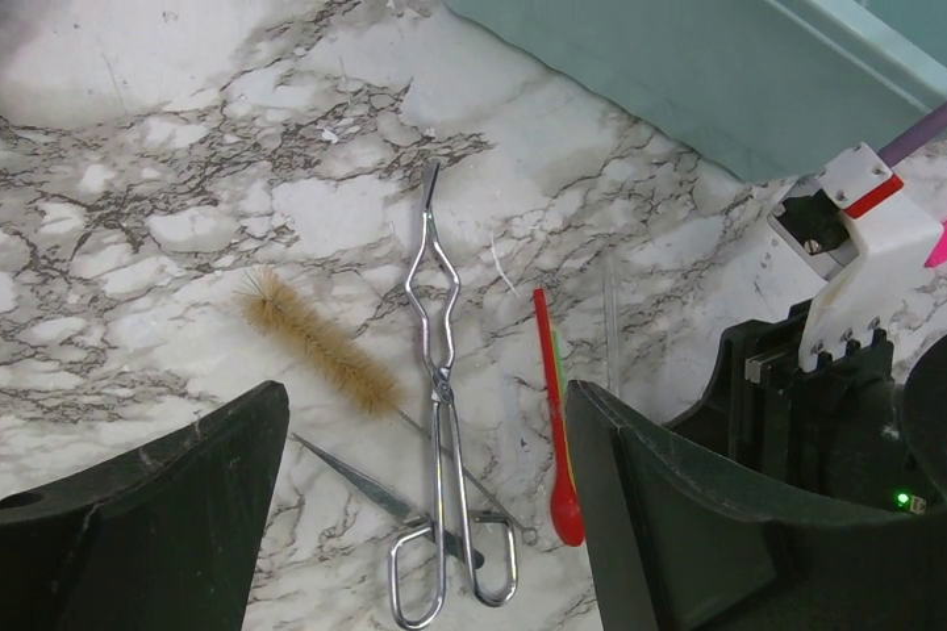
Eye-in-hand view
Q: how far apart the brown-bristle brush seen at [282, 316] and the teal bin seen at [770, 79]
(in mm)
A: 257 mm
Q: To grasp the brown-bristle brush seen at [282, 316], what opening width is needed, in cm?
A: 2.3 cm
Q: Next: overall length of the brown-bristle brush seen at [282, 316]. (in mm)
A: 95 mm
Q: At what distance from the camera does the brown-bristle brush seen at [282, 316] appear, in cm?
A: 28.5 cm
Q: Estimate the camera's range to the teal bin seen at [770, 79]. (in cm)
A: 25.9 cm
